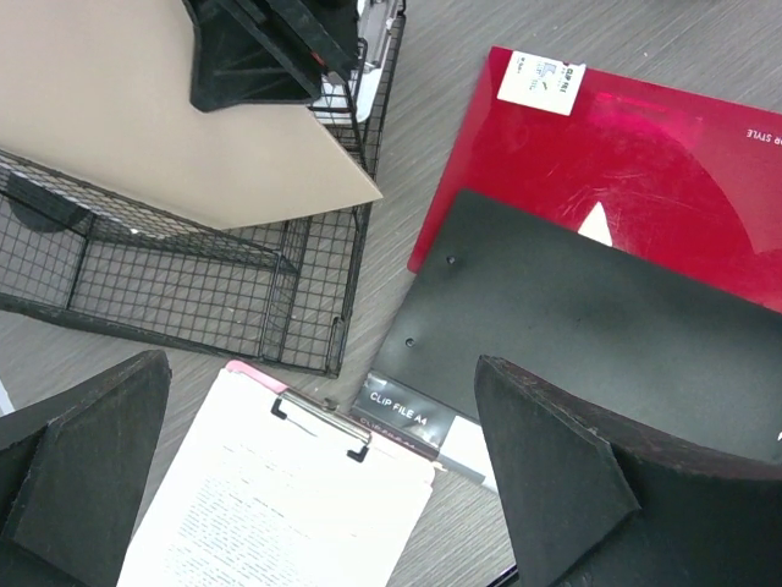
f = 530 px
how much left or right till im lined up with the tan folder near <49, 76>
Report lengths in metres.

left 0.144

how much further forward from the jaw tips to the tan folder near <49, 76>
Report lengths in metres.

0.186

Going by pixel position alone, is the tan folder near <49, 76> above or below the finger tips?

above

